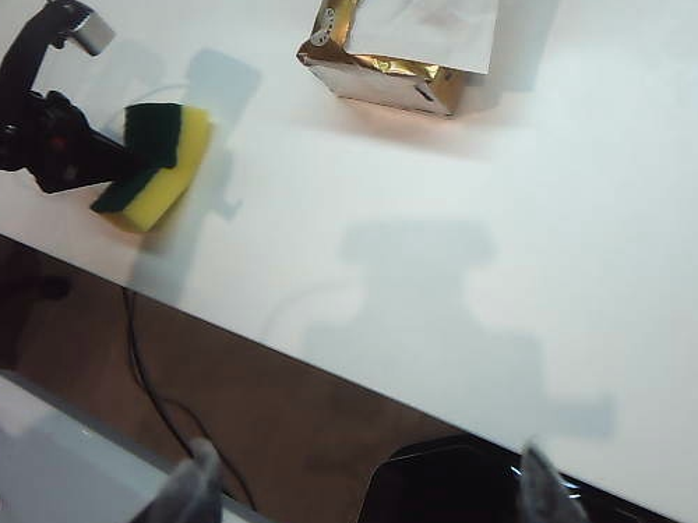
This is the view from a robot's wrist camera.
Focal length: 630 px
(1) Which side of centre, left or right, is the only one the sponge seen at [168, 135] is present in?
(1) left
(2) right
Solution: (1)
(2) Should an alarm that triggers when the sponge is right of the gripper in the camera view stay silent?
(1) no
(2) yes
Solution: (2)
